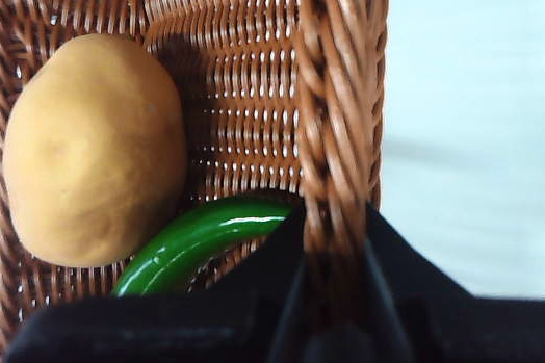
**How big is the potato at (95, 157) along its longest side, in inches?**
3.5 in or so.

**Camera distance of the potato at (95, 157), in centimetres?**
The camera is 16.6 cm from the potato at (95, 157).

